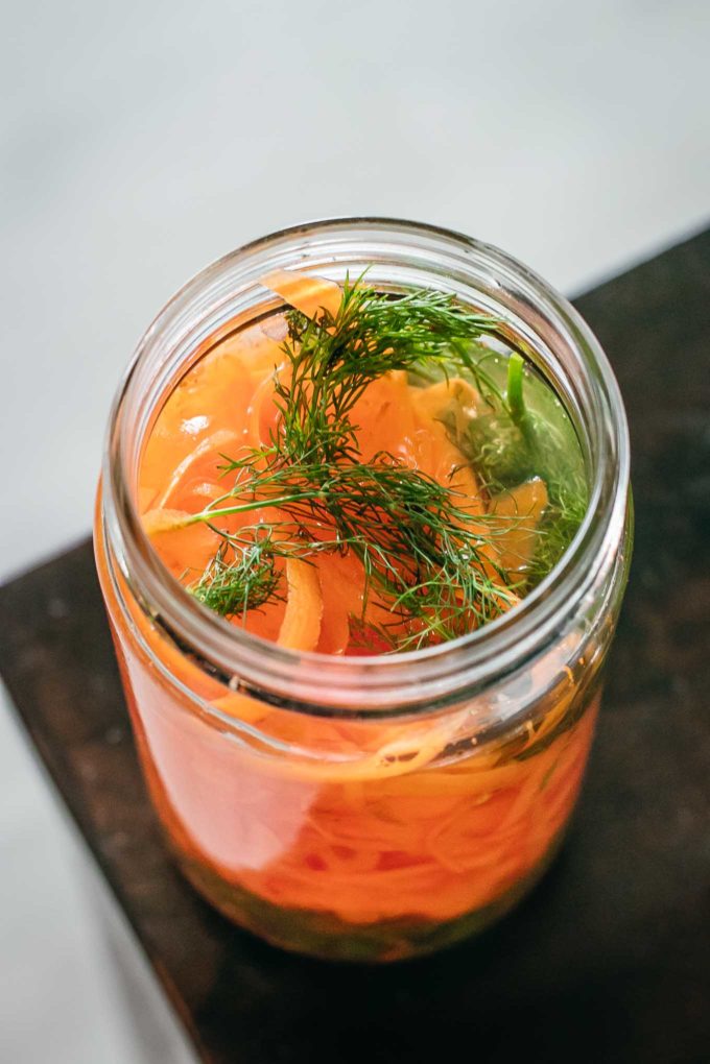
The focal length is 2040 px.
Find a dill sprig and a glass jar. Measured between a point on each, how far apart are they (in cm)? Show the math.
Dill sprig: pixel (374, 489), depth ≈ 34.7 cm
Glass jar: pixel (367, 734), depth ≈ 32.4 cm
Offset across the image ≈ 4.0 cm
Depth offset = 34.7 - 32.4 = 2.3 cm
Total distance = √(offset across the image² + depth offset²) = √(4.0² + 2.3²) = 4.6 cm
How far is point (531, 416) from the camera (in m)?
0.37
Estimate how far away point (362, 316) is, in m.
0.36
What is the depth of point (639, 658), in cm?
43.2
